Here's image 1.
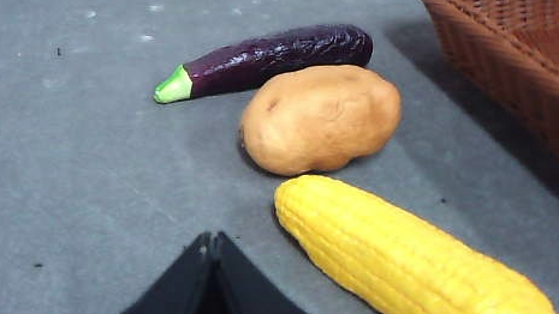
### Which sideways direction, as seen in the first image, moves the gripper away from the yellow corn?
left

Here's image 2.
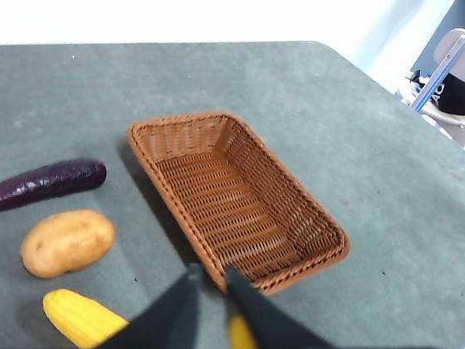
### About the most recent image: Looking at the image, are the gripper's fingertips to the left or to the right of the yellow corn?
right

